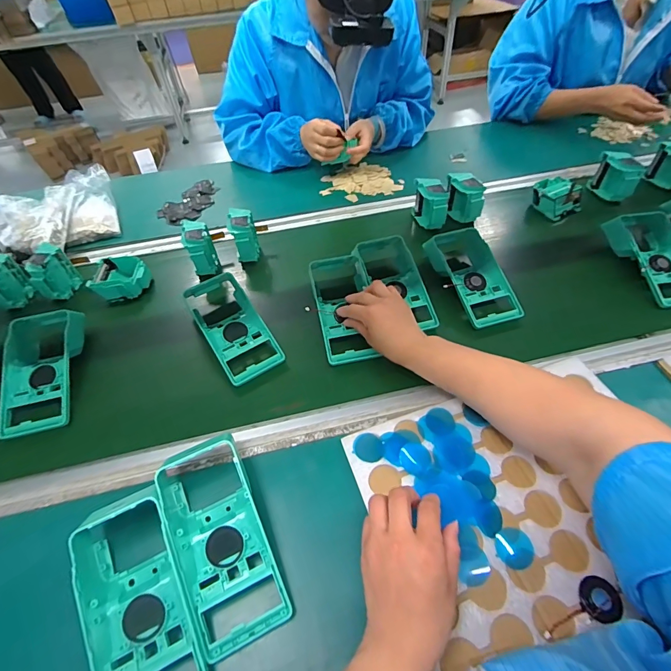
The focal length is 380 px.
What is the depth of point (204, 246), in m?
0.629
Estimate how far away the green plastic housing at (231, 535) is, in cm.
36.9
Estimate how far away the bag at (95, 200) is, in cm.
77.0
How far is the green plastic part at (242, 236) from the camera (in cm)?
66.9
